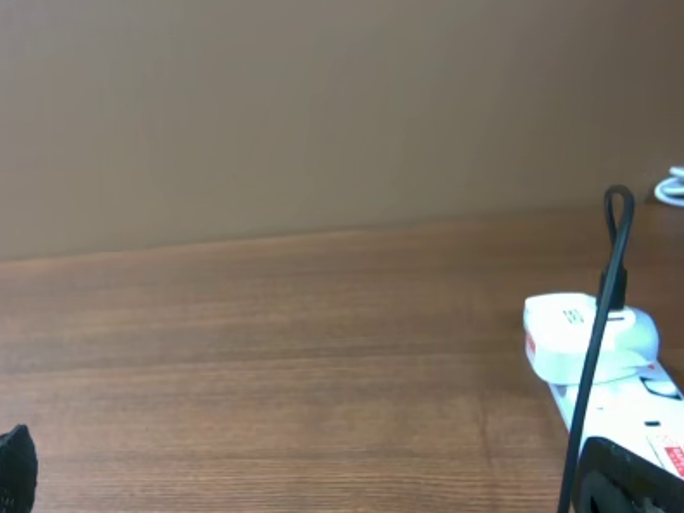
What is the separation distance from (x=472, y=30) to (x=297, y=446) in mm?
419

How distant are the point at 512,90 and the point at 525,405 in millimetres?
339

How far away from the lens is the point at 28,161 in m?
0.609

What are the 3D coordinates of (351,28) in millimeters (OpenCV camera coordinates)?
(8, -222, 546)

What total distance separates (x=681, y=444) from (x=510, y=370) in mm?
117

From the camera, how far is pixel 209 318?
49.4 cm

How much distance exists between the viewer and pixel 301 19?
542mm

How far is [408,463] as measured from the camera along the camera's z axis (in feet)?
1.073

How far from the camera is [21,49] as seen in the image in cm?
55.5

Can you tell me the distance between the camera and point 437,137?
1.948ft

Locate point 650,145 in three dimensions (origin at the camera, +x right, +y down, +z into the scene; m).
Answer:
(0.316, -0.114, 0.595)

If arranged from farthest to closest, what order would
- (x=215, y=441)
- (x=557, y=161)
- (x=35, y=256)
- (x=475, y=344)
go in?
(x=35, y=256) → (x=557, y=161) → (x=475, y=344) → (x=215, y=441)

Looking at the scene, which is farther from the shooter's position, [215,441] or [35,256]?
[35,256]

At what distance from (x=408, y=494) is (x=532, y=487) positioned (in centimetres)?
6.6

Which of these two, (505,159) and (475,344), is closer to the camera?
(475,344)

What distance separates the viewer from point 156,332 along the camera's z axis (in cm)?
48.2

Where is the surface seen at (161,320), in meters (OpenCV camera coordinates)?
(-0.164, 0.058, 0.500)

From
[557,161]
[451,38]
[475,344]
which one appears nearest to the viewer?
[475,344]

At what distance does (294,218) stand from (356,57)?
18.7 centimetres

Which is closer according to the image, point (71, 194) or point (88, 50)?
point (88, 50)

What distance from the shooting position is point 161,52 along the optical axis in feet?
1.826

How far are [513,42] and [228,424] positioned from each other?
438 mm

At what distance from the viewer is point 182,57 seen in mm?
559
